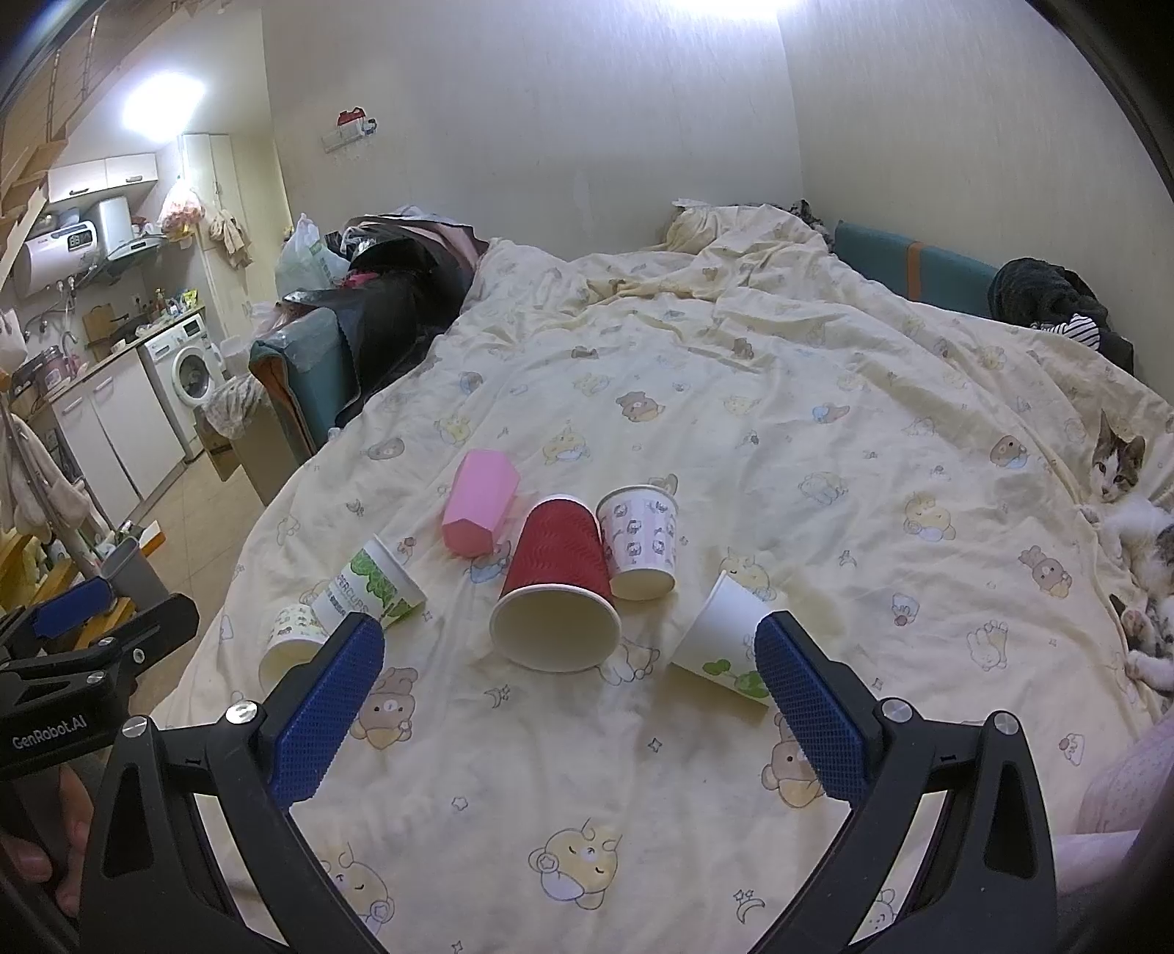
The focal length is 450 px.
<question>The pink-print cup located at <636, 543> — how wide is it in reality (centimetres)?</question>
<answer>5.5 centimetres wide.</answer>
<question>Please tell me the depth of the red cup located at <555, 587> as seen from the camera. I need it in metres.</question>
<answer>0.264 metres or so.</answer>
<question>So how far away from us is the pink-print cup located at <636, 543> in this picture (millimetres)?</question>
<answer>Its depth is about 326 millimetres.</answer>
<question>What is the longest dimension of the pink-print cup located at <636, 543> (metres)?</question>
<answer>0.089 metres or so.</answer>
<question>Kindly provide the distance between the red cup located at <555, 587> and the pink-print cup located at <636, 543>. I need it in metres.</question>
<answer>roughly 0.087 metres</answer>
